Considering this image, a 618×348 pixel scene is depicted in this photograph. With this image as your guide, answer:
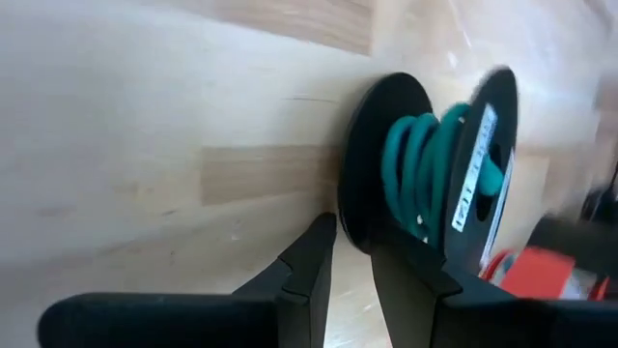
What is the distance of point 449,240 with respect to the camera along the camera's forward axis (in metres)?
0.086

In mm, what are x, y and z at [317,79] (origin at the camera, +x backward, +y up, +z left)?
(-79, 25, -1)

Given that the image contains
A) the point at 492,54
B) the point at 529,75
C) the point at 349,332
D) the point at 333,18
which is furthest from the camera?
the point at 529,75

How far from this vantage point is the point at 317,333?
68 mm

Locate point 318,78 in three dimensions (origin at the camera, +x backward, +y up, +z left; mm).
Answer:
(-79, 25, -2)

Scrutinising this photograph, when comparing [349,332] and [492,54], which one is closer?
[349,332]

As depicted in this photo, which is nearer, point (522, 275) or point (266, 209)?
point (266, 209)

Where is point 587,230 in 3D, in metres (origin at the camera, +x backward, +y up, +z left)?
(-0.268, -0.046, -0.239)

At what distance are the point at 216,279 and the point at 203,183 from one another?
2.5cm

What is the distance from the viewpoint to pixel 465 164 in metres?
0.086

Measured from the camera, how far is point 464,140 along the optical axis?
84mm

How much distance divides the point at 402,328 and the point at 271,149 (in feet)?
0.171

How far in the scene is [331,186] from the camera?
0.092 m

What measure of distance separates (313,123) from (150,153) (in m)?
0.039

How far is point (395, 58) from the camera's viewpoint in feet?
0.323

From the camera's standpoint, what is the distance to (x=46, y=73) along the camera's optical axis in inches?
1.94

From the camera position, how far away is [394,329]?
77 millimetres

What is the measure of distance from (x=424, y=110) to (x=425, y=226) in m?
0.043

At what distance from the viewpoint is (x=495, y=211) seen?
0.111 meters

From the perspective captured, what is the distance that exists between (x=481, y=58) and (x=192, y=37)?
131mm

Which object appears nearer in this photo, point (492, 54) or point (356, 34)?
point (356, 34)

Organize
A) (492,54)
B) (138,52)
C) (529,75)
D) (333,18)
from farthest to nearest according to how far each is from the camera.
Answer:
(529,75)
(492,54)
(333,18)
(138,52)

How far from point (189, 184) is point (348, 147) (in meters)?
0.045
